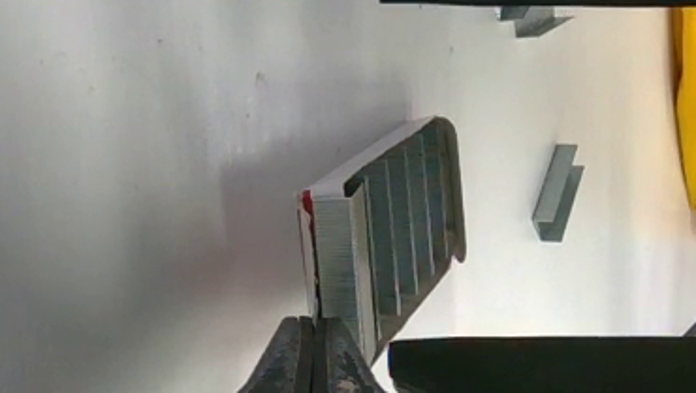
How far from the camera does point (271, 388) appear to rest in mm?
105

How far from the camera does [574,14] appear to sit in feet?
1.038

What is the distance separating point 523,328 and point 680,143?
242mm

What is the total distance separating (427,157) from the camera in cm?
19.2

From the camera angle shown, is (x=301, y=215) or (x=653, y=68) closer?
(x=301, y=215)

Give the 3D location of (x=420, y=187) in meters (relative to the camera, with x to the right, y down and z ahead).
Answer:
(0.016, -0.002, 0.187)

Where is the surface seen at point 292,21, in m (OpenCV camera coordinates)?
(-0.012, -0.036, 0.170)

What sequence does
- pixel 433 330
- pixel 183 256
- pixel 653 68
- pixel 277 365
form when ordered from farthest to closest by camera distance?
pixel 653 68 → pixel 433 330 → pixel 183 256 → pixel 277 365

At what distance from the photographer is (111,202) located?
13.1cm

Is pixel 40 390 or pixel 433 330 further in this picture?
pixel 433 330

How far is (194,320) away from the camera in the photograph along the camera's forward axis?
5.85 inches

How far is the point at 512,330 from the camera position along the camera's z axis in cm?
27.9

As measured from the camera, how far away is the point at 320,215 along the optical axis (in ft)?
0.501

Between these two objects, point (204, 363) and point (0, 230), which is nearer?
point (0, 230)

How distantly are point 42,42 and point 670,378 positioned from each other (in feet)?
0.405

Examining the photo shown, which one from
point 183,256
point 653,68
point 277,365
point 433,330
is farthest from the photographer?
point 653,68

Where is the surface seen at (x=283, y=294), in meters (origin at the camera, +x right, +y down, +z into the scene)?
(-0.014, 0.021, 0.170)

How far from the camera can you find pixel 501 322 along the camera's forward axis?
0.270 m

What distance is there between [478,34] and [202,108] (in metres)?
0.122

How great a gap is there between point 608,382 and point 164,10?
10.4cm

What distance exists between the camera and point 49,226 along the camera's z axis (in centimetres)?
12.2
